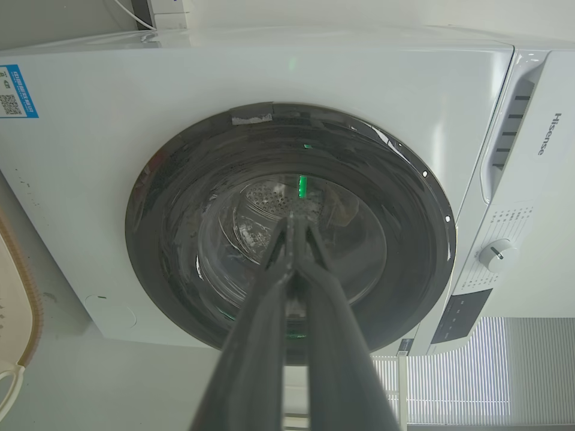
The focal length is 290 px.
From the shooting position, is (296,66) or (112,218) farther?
(112,218)

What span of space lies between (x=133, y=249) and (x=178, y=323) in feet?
0.554

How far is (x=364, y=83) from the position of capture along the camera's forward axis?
32.6 centimetres

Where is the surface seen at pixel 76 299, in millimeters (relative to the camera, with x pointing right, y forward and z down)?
(-472, 671, 188)

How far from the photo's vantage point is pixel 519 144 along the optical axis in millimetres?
366

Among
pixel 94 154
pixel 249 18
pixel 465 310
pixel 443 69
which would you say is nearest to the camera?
pixel 443 69

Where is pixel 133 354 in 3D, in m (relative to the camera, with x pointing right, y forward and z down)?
(-0.448, 0.874, 0.405)

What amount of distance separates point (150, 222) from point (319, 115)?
0.287m

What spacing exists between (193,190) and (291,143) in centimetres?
15.4

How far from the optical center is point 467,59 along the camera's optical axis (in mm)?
302

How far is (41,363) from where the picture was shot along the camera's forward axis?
578 millimetres

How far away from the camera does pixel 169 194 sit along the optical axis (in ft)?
1.340

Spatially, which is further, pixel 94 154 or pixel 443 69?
pixel 94 154

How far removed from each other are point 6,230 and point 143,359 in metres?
0.718

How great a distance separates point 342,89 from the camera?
0.331m

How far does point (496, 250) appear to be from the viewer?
0.461 m

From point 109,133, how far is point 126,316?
437mm

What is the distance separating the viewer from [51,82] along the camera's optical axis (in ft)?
1.223

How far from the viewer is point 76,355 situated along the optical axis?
668 mm

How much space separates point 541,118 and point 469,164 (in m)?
0.102

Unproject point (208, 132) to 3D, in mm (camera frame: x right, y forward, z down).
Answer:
(-94, 352, -99)

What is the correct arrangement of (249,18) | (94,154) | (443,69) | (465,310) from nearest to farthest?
(443,69), (94,154), (465,310), (249,18)

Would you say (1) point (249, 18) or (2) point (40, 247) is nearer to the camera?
(2) point (40, 247)
